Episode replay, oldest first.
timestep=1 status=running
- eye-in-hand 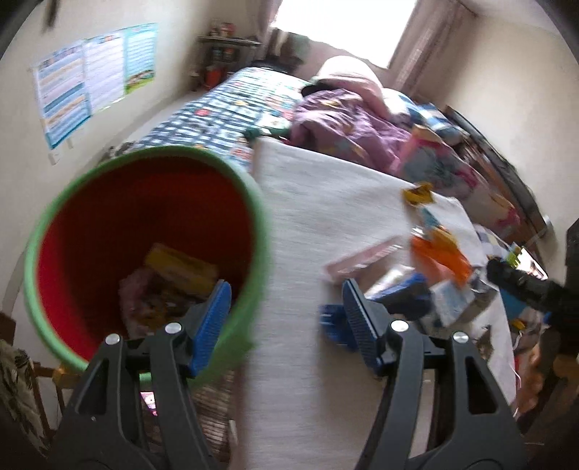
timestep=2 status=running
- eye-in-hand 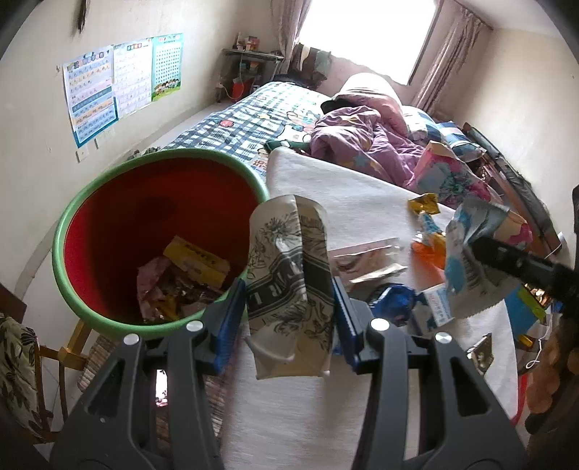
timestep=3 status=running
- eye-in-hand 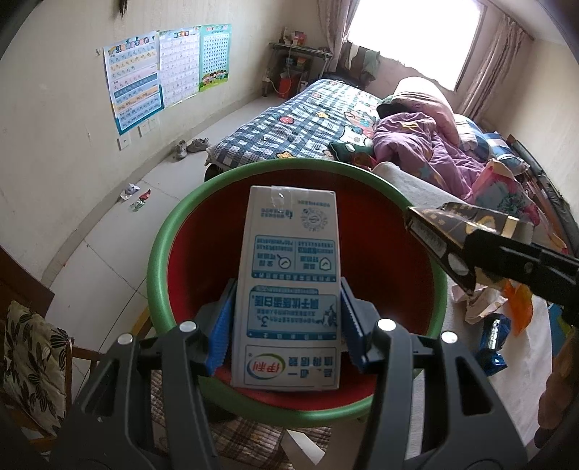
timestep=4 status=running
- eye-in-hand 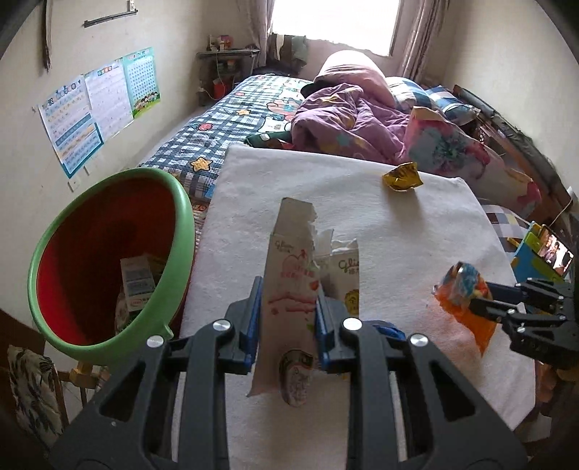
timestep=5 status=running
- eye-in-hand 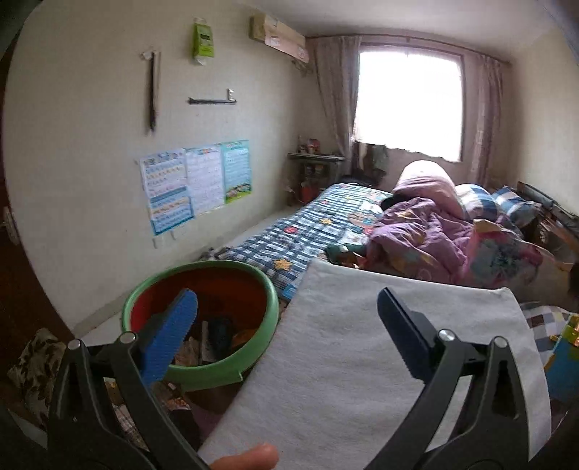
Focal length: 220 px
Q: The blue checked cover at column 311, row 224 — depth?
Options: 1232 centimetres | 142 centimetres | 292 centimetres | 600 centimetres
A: 142 centimetres
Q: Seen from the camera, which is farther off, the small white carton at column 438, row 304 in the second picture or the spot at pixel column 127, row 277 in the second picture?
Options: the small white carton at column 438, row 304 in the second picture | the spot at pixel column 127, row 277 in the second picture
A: the spot at pixel column 127, row 277 in the second picture
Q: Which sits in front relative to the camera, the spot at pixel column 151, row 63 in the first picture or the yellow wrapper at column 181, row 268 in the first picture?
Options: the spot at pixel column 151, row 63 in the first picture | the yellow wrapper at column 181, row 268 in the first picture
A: the yellow wrapper at column 181, row 268 in the first picture
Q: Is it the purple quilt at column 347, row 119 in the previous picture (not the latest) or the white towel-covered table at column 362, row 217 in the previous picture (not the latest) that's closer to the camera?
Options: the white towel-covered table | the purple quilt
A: the white towel-covered table
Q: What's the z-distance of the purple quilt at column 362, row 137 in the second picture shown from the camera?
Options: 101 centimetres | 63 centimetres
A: 101 centimetres
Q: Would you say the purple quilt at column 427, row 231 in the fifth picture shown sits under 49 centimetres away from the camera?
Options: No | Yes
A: No
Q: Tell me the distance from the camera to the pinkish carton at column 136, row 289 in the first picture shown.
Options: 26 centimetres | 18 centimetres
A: 26 centimetres
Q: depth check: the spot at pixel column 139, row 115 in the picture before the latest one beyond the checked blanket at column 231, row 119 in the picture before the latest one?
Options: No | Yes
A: Yes
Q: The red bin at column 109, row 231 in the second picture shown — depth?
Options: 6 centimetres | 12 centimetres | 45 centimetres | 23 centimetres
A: 23 centimetres
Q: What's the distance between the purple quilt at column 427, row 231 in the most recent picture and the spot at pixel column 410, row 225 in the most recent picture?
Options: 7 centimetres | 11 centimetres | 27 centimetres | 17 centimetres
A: 11 centimetres
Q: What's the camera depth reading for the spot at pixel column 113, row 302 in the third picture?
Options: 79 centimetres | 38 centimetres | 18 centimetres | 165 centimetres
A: 79 centimetres
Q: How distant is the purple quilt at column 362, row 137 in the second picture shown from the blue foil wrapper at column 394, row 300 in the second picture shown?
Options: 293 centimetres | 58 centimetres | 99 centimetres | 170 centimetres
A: 99 centimetres
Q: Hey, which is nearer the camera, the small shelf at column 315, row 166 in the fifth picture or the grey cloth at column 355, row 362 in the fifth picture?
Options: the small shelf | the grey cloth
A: the grey cloth
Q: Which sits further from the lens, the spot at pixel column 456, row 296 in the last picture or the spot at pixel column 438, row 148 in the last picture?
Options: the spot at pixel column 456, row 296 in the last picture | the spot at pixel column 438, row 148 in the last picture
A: the spot at pixel column 438, row 148 in the last picture
